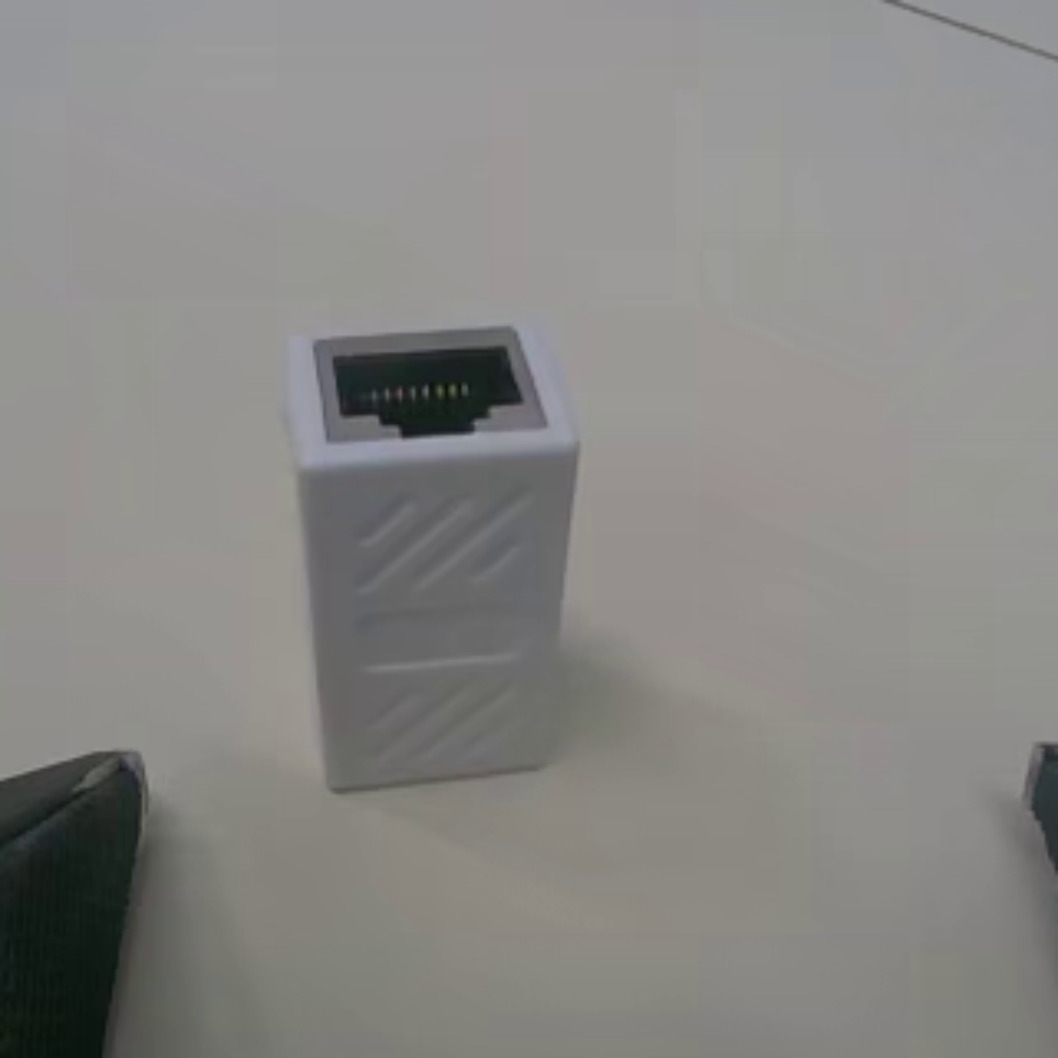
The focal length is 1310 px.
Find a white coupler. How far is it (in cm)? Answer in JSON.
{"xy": [430, 555], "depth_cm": 9.3}
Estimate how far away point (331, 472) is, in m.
0.09
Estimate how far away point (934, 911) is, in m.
0.10
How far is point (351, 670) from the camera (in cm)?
9.8
